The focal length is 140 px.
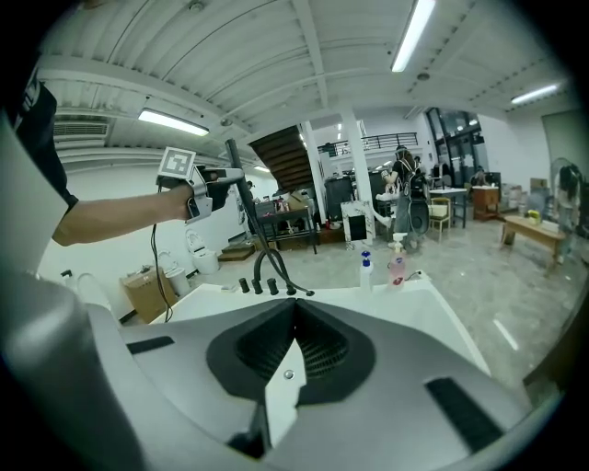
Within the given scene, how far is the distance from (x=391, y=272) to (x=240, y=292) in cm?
79.3

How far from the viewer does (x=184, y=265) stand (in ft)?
7.751

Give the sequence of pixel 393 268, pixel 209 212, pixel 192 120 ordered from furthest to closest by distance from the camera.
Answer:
pixel 192 120
pixel 393 268
pixel 209 212

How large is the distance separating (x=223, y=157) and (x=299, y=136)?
198.9 centimetres

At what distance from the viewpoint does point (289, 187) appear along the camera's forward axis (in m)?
4.656

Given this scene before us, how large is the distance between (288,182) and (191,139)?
3.042m

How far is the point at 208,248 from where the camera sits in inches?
119.59

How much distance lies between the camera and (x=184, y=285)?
1873 mm

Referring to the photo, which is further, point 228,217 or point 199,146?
point 228,217

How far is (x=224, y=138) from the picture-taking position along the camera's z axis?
261.7 centimetres

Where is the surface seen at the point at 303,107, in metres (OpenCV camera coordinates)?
(0.125, -2.470, 2.156)

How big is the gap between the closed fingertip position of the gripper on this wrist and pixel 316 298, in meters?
0.569

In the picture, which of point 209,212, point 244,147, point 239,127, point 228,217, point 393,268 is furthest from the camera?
point 228,217

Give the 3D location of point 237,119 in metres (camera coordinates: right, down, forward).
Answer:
(-1.121, -2.184, 2.086)

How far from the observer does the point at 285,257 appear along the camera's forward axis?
103.67 inches

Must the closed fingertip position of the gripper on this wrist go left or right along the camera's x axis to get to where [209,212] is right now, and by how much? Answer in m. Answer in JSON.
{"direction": "left", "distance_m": 0.183}

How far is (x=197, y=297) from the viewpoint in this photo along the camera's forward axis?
797 millimetres

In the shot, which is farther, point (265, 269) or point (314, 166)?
point (314, 166)

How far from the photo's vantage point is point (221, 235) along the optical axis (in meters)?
3.489

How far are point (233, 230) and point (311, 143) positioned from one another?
3.191 metres

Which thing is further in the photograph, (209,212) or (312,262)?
(312,262)

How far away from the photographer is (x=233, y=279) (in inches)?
85.84

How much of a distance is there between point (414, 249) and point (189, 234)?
416.7 cm

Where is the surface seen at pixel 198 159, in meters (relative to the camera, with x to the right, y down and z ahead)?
(-2.198, -1.655, 2.506)

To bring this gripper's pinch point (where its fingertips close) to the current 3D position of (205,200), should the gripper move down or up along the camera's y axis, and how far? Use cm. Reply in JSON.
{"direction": "up", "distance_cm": 12.5}

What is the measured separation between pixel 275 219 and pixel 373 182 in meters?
2.037

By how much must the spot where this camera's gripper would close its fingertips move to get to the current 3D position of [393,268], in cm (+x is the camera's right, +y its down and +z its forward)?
(38.9, 8.4, 37.1)
